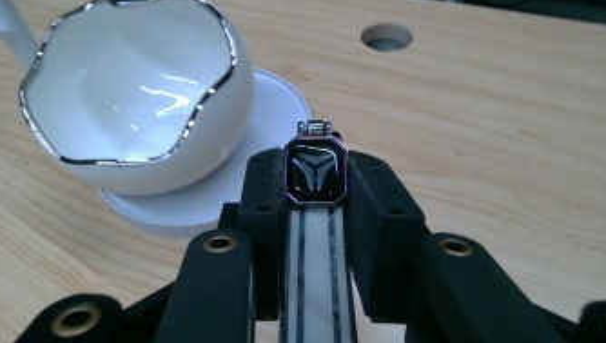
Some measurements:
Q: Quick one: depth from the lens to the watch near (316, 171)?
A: 10.4 centimeters.
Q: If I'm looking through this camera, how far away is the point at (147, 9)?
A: 24.4 centimeters.
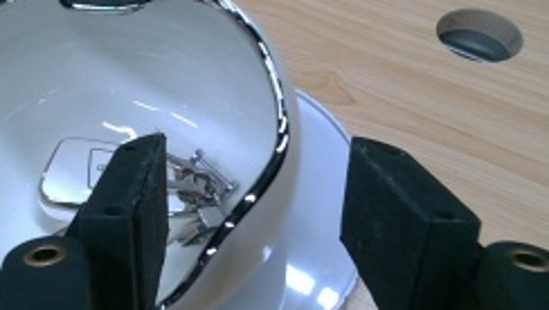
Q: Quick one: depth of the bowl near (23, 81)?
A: 18.8 centimeters.
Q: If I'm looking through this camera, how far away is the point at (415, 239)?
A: 8.0 centimeters.
